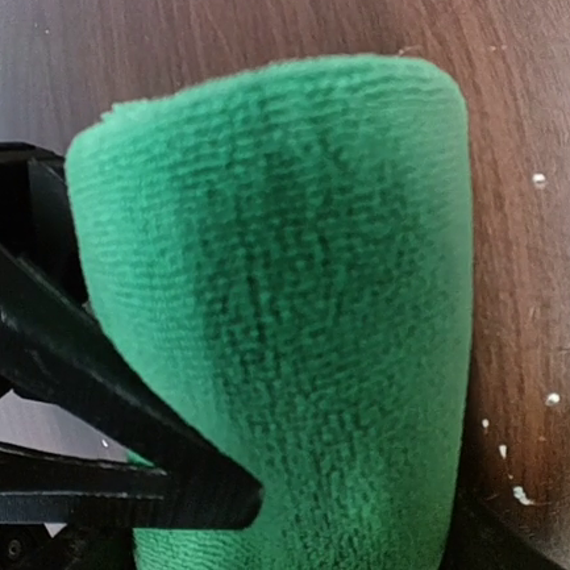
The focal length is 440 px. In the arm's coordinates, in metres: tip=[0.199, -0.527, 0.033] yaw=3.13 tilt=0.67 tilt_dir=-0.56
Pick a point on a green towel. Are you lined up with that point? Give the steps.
Green towel: pixel (273, 215)
Where the gripper would land if lowered vertically: (286, 497)
Error right in the picture ≈ 0.019 m (measured in the arm's xy plane; from this camera angle, the point appears left of the landing spot)
Error up in the picture ≈ 0.062 m
Picture right, in the arm's axes = (cos(yaw), sin(yaw)) = (cos(3.13), sin(3.13)) = (-1.000, 0.012)
Picture up, in the arm's axes = (-sin(yaw), cos(yaw)) = (-0.012, -1.000)
Move = error right * picture right + error up * picture up = 0.019 * (-1.000, 0.012) + 0.062 * (-0.012, -1.000) = (-0.020, -0.062) m
Goal = tip + move = (0.199, -0.527) + (-0.020, -0.062) = (0.179, -0.589) m
Length of the move = sqrt((-0.020)^2 + (-0.062)^2) = 0.065 m
Lined up (within 0.02 m)? 0.065 >= 0.02, so no
